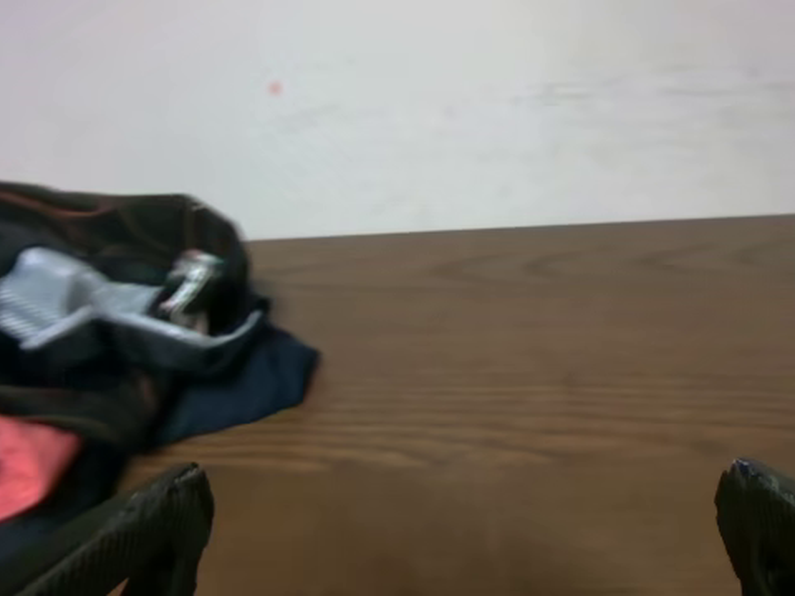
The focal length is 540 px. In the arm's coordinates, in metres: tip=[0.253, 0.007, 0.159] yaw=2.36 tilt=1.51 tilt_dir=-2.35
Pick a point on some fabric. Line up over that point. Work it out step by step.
Fabric: at (4, 456)
Where the gripper would land: below the image
Error right in the image ~ -0.235 m
Error up in the image ~ 0.129 m
Image right, in the arm's axes = (cos(yaw), sin(yaw)) = (cos(2.36), sin(2.36)) = (-0.710, 0.704)
Image up, in the arm's axes = (-sin(yaw), cos(yaw)) = (-0.704, -0.710)
Move = error right * image right + error up * image up = -0.235 * (-0.710, 0.704) + 0.129 * (-0.704, -0.710) = (0.076, -0.257) m
Goal = tip + move = (0.253, 0.007) + (0.076, -0.257) = (0.329, -0.250) m
Distance to move = sqrt(0.076**2 + (-0.257)**2) = 0.268 m
Lined up before moving (within 0.02 m)? 0.268 >= 0.02, so no
